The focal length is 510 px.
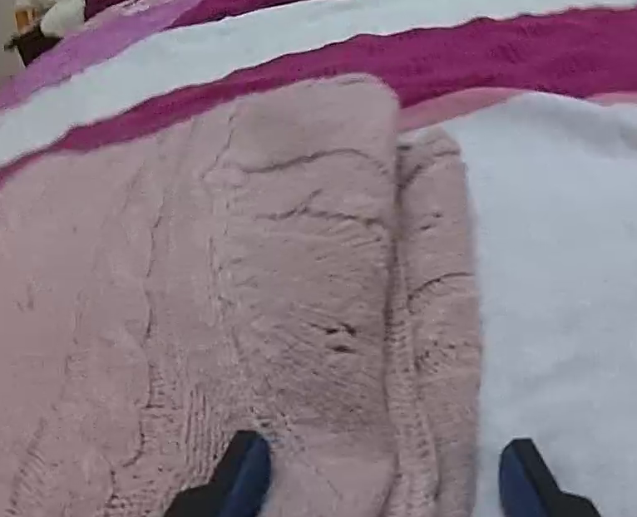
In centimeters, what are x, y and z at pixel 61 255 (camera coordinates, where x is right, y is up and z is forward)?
(-9.6, 0.3, 17.3)

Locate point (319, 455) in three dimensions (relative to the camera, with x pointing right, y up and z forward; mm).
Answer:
(0, -39, 97)

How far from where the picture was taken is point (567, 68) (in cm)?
23.8

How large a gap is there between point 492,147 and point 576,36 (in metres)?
0.160

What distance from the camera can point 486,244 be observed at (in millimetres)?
158

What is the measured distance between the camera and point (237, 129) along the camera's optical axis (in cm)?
18.0

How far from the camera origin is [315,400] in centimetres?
10.5

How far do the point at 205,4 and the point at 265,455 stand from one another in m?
0.634

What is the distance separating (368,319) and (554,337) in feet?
0.178

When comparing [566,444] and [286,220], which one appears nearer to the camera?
[566,444]

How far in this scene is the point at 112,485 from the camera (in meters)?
0.100

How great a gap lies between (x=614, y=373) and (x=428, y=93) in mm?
175

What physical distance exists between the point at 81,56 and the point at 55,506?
85.5 centimetres

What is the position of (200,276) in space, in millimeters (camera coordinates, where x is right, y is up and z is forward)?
(-32, -4, 136)

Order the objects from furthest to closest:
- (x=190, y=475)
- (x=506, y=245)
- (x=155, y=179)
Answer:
(x=155, y=179) > (x=506, y=245) > (x=190, y=475)

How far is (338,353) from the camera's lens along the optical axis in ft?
0.360

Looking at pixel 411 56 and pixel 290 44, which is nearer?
pixel 411 56

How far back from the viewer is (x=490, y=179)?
181 mm

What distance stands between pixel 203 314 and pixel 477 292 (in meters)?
0.072

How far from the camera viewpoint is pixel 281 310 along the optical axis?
11.9 centimetres

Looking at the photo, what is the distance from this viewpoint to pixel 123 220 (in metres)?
0.175

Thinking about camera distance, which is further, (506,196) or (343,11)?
(343,11)

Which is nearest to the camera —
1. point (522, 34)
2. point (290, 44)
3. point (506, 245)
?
point (506, 245)
